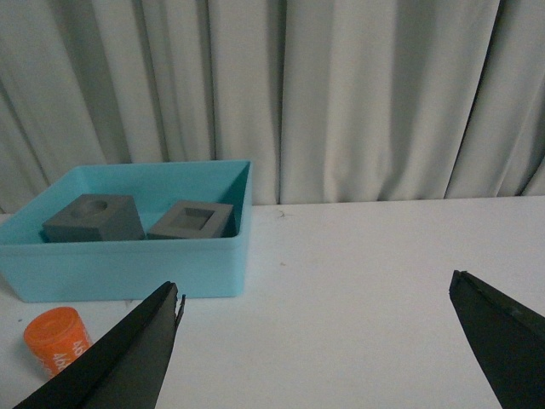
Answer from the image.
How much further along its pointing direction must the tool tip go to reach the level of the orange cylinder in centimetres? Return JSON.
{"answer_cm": 13.0}
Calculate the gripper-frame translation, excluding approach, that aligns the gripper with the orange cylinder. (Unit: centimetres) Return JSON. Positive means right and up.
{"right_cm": -20.6, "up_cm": -18.4}
